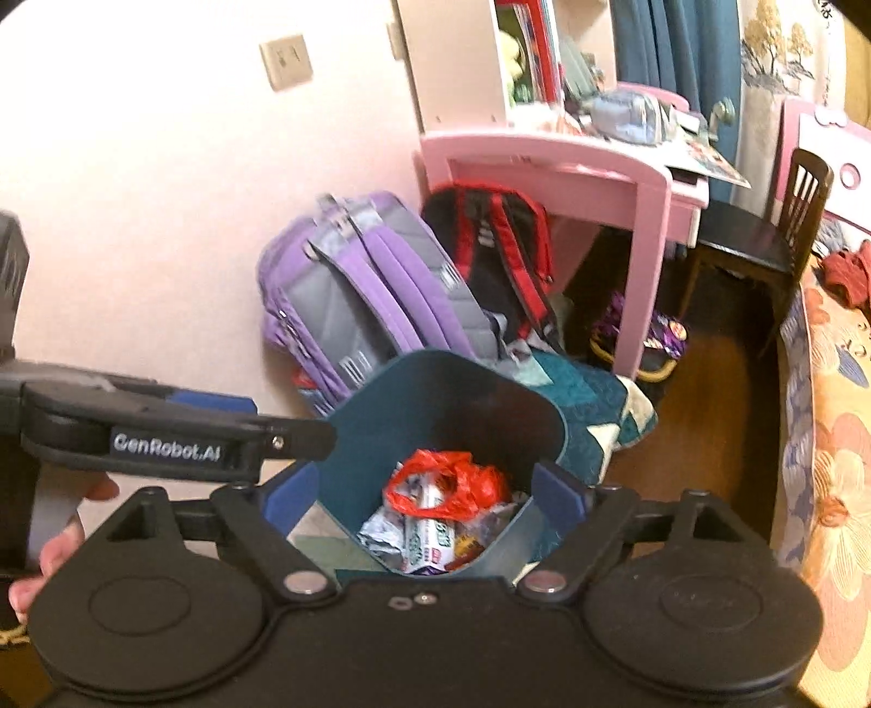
What gripper opening do I need for the red plastic bag, in m?
About 0.080 m.

Guess how far the red plastic bag is from the lens. In m, please.
About 0.456 m.

